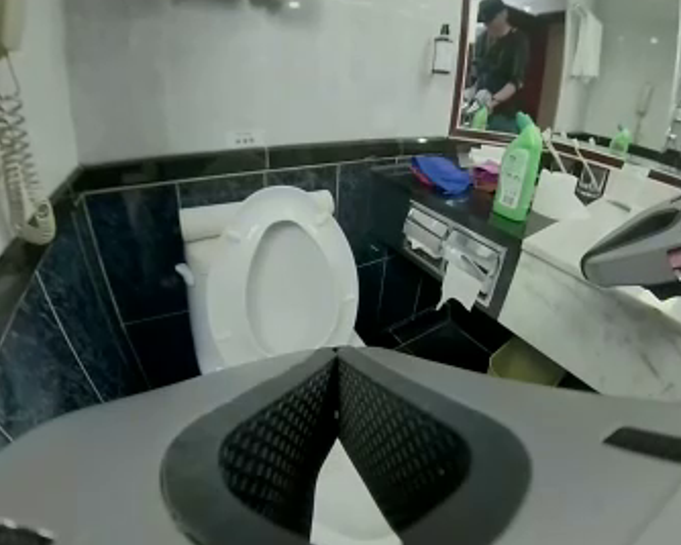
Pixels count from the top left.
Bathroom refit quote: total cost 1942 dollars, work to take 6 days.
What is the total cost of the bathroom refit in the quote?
The total cost of the refit is 1942 dollars.

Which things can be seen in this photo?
There is a toilet, a green bottle, a mirror, toilet paper, a blue cloth, a counter and a corded handset on the wall.

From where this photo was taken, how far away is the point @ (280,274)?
0.701 meters

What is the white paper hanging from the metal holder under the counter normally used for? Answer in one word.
Wiping

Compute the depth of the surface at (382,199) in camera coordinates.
0.952 meters

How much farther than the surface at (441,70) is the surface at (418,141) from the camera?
0.171 meters

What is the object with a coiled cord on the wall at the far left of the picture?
A wall telephone handset

